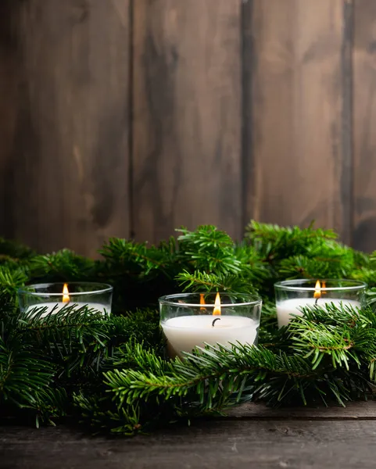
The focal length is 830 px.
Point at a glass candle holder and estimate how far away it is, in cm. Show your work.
Position in the image: (209, 320)
Edges: (160, 324), (259, 316)
Span in the image = sqrt((259 - 160)**2 + (324 - 316)**2) = 99 px
Real span ~ 8.0 cm
Depth = focal length * real span / span in the image = 830 * 8.0 / 99 = 67.1 cm
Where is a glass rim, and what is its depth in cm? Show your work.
Position in the image: (182, 295)
Edges: (158, 300), (262, 300)
Span in the image = 262 - 158 = 104 px
Real span ~ 8.7 cm
Depth = focal length * real span / span in the image = 830 * 8.7 / 104 = 69.4 cm
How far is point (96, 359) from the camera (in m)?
0.687
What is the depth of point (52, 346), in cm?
68.0
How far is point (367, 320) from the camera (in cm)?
69.9
